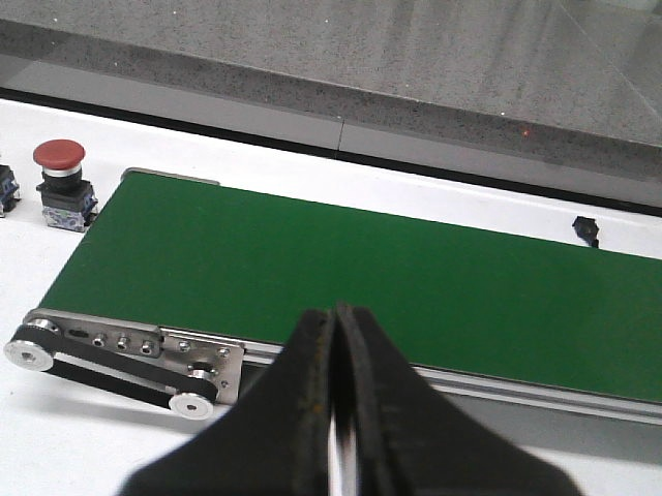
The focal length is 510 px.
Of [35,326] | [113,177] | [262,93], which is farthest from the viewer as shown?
[262,93]

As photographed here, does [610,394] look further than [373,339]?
Yes

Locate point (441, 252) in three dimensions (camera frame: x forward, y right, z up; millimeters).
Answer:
(408, 88, -22)

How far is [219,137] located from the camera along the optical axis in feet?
2.02

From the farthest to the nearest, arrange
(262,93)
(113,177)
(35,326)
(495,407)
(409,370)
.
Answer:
(262,93), (113,177), (495,407), (35,326), (409,370)

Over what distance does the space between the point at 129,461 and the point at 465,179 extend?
469mm

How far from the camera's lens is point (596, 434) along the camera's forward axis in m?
0.39

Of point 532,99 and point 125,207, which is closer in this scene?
point 125,207

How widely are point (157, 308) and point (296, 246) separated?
0.365 feet

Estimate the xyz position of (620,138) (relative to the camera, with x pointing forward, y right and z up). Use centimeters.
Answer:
(56.4, 31.7, 9.5)

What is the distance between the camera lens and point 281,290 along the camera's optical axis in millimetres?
353

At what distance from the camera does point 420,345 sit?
33.6 cm

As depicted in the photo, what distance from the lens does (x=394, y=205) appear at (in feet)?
1.86

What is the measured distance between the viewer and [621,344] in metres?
0.36

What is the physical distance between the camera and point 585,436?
385 mm

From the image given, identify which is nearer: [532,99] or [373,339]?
[373,339]

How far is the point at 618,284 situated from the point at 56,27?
599mm

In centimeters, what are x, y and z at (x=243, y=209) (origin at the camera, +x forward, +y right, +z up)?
(41.1, -7.2, 1.3)

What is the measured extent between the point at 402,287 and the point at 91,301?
0.688 feet

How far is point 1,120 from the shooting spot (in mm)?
566

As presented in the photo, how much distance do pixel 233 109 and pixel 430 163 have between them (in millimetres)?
244

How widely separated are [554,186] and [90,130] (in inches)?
21.69

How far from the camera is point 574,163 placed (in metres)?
0.59
